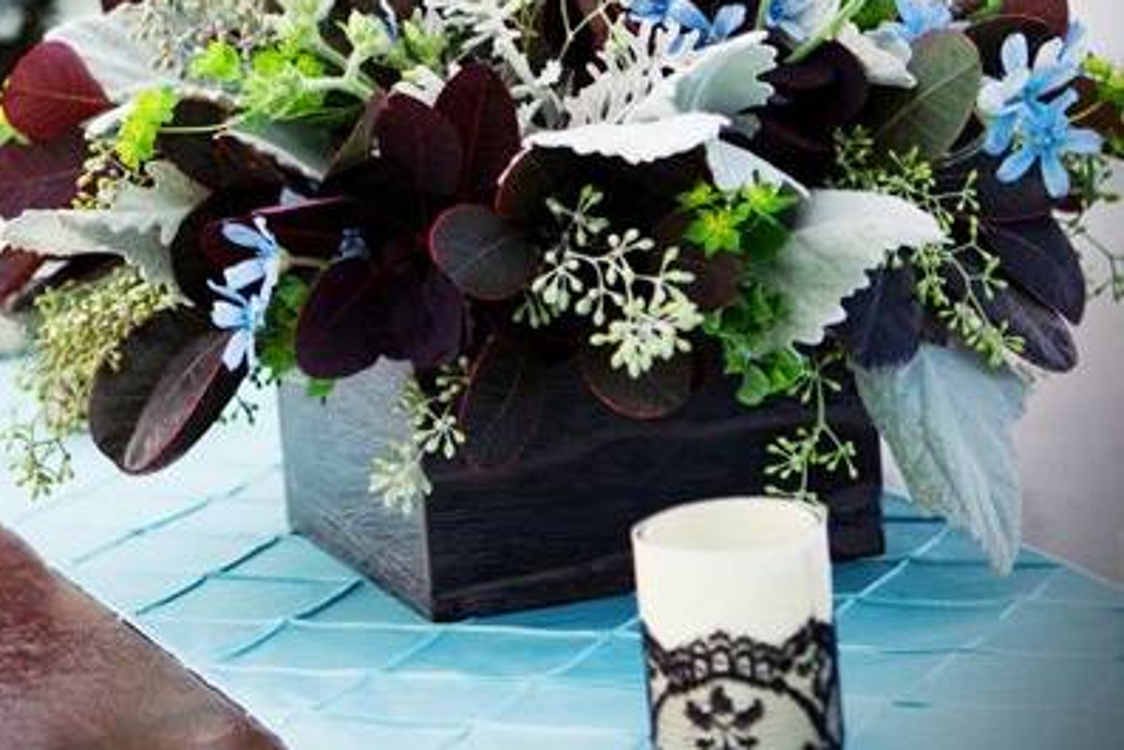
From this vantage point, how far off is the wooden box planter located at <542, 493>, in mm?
1487
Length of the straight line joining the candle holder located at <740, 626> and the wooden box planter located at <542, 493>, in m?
0.220
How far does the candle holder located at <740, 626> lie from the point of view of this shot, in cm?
127.8
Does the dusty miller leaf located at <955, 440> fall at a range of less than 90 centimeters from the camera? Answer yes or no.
No
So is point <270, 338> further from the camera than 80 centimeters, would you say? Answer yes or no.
Yes
